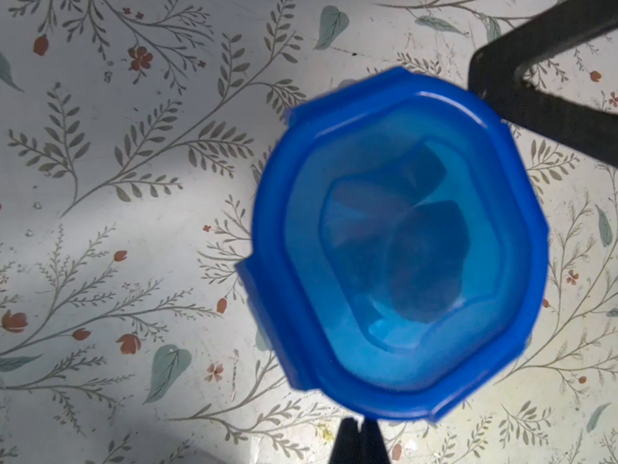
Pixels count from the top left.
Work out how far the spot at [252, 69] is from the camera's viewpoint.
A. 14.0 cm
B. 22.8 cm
B
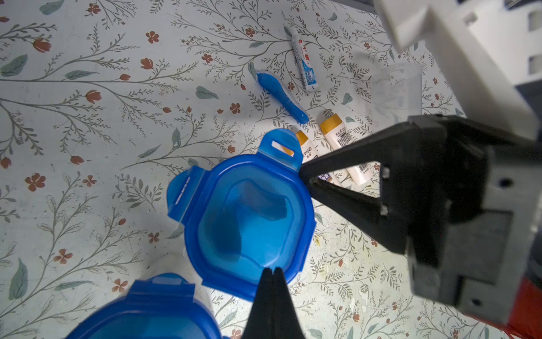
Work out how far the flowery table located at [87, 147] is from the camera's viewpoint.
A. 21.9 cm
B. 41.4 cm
A
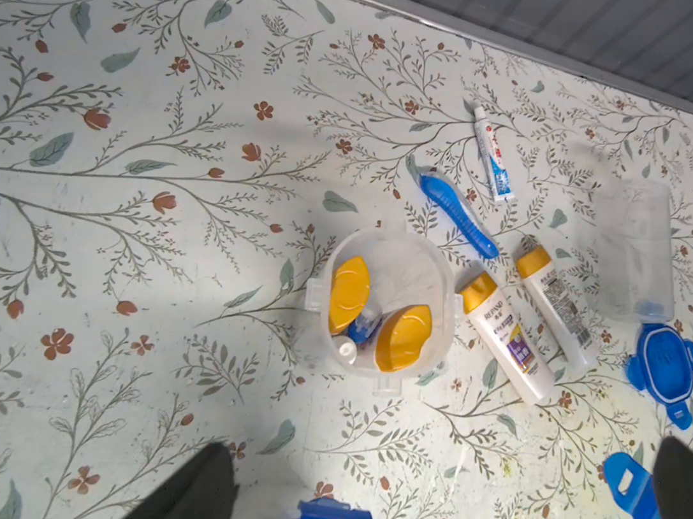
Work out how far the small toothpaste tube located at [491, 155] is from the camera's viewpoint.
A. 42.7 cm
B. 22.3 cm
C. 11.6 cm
A
